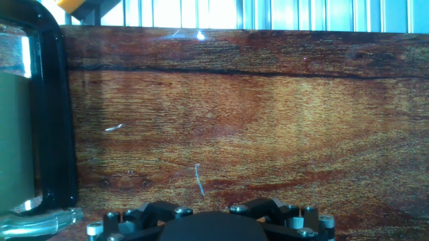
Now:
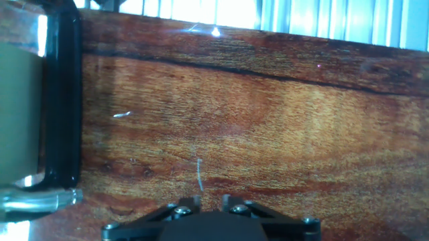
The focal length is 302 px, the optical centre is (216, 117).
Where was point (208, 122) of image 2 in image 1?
[200, 126]
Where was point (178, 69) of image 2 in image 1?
[165, 76]
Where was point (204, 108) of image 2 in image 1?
[195, 112]
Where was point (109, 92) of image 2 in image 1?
[98, 107]
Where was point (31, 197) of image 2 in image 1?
[30, 221]
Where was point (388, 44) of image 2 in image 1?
[369, 30]
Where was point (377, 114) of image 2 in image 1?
[366, 99]
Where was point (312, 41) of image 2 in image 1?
[294, 34]
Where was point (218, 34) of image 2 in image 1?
[202, 37]
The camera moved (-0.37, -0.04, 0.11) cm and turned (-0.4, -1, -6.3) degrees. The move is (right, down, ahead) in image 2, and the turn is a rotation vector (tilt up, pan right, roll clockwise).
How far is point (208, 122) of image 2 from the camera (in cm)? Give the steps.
Match in image 1: (200, 126)
Lens distortion: small
With the camera's turn undone = (200, 126) rotated by (0.4, 1, 6.3) degrees = (204, 122)
Parallax in x = 204 − 208 = -4 px, too small to triangulate
Depth ≈ 42.6 cm
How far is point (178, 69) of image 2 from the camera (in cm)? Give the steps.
Match in image 1: (165, 76)
Lens distortion: small
With the camera's turn undone = (165, 76) rotated by (0.4, 1, 6.3) degrees = (175, 69)
Parallax in x = 175 − 178 = -3 px, too small to triangulate
Depth ≈ 42.5 cm
